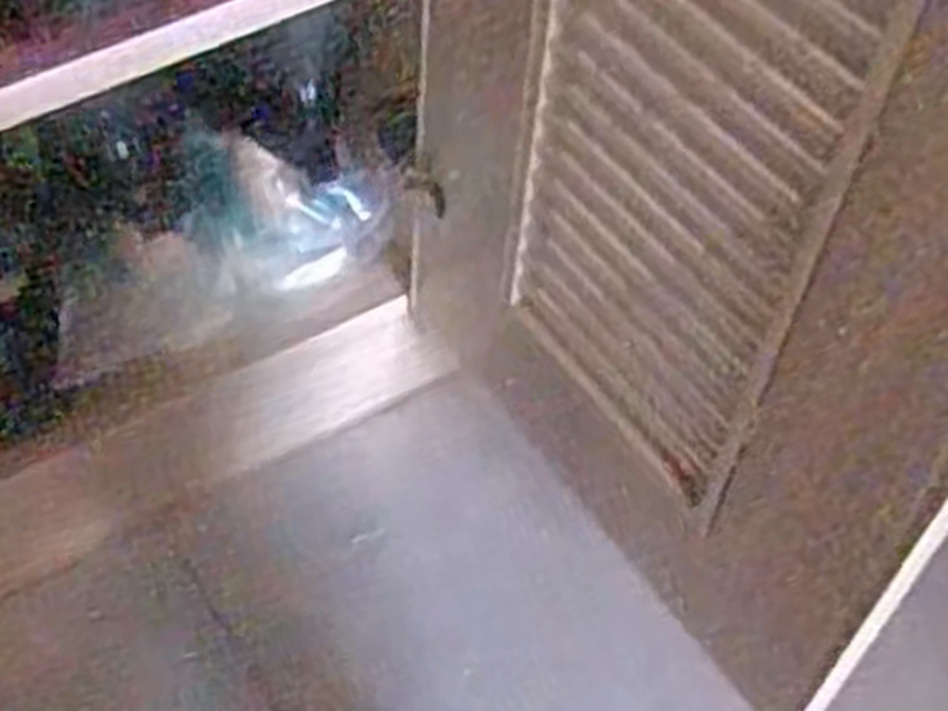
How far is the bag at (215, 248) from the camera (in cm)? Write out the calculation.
Edges: (69, 285), (418, 175)
Real span ~ 25.0 cm
Span in the image = sqrt((418 - 69)**2 + (285 - 175)**2) = 366 px
Focal length ~ 1260 px
Distance from the camera = focal length * real span / span in the image = 1260 * 25.0 / 366 = 86.1 cm
